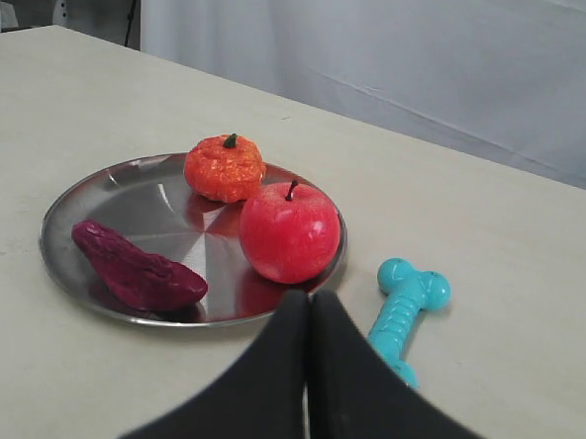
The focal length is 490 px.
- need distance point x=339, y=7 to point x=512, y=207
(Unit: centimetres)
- 71.9 centimetres.
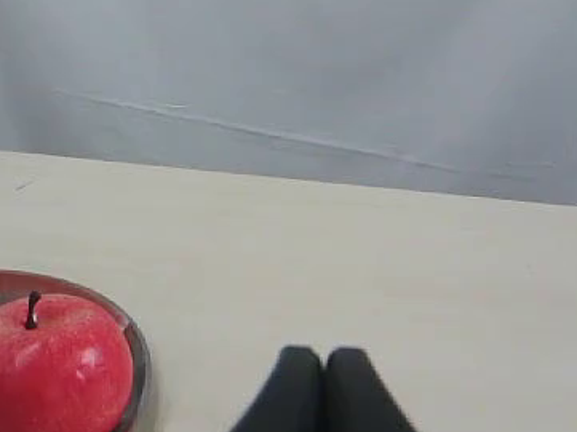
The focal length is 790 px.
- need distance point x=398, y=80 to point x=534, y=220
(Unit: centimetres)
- 46.6 centimetres.
